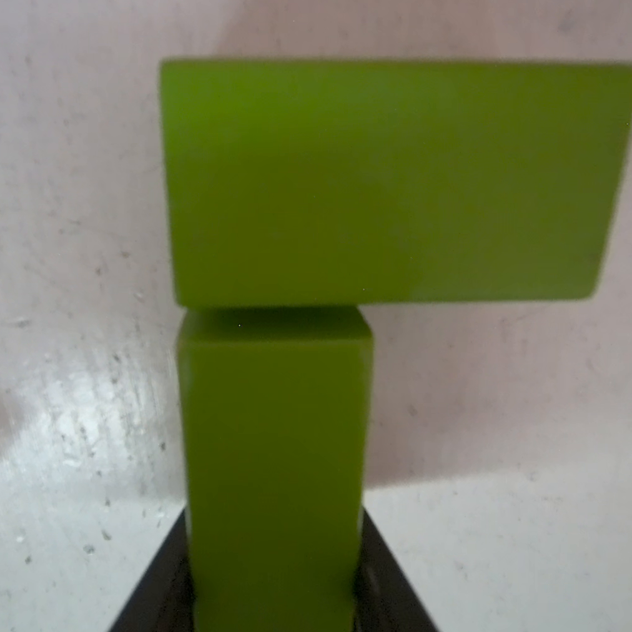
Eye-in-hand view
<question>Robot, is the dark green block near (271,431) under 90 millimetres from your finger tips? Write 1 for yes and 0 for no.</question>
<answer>1</answer>
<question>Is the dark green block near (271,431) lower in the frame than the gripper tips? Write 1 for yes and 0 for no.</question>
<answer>0</answer>
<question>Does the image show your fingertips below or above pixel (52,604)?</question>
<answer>above</answer>
